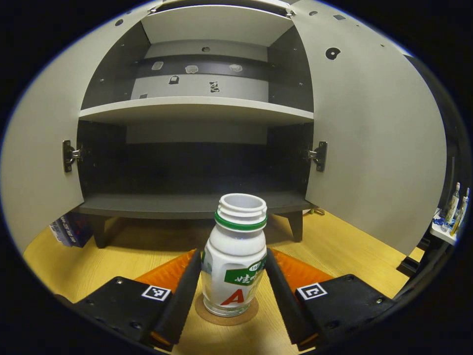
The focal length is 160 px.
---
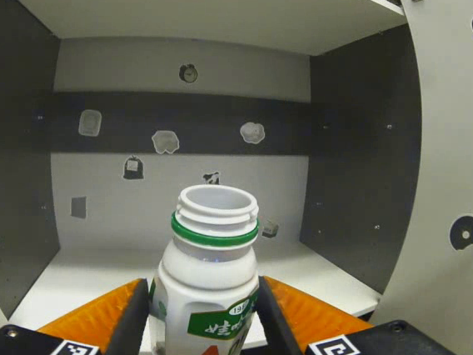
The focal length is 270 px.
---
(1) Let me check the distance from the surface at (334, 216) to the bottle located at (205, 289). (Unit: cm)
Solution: around 40.5 cm
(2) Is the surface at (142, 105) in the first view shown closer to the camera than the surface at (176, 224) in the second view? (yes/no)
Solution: no
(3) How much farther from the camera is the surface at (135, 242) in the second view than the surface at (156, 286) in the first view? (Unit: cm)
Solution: 39.1 cm
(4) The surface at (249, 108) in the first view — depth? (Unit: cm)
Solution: around 22.9 cm
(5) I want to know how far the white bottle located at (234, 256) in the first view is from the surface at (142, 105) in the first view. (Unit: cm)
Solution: around 24.3 cm
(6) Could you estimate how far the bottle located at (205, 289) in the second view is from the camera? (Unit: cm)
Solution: around 9.9 cm
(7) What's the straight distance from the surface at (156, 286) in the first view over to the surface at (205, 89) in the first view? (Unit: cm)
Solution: around 57.3 cm
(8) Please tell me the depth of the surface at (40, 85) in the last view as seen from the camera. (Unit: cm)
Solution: around 30.1 cm
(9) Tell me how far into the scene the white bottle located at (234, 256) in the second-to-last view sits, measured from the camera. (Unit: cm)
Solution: around 9.8 cm
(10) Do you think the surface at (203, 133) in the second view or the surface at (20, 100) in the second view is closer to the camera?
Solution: the surface at (20, 100) in the second view
